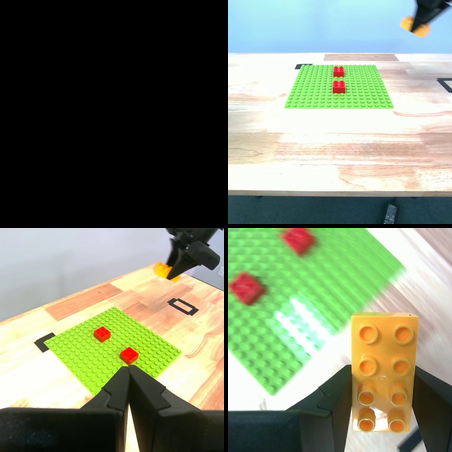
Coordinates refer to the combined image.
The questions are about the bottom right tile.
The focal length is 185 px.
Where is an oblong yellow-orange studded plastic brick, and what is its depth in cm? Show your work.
Position in the image: (384, 367)
Opposite edges: (351, 372), (414, 372)
Size in pixels = 414 − 351 = 63 px
Physical size ≈ 3.2 cm
Depth = focal length × physical size ÷ size in pixels = 185 × 3.2 ÷ 63 = 9.4 cm
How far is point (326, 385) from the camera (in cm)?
7.6
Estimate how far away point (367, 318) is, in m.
0.089
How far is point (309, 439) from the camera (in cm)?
4.1
